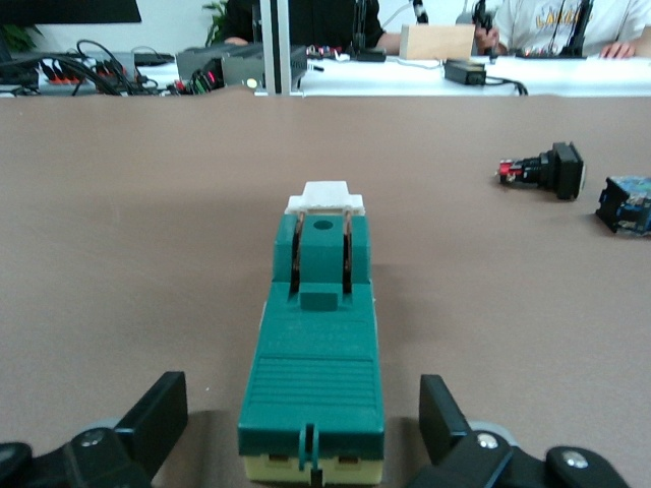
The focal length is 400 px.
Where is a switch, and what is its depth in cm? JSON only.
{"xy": [315, 366], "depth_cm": 13.3}
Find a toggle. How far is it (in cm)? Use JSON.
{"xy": [326, 195], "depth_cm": 20.3}
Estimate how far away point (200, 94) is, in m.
0.694
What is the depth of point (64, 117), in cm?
54.5
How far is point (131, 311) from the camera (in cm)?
20.2
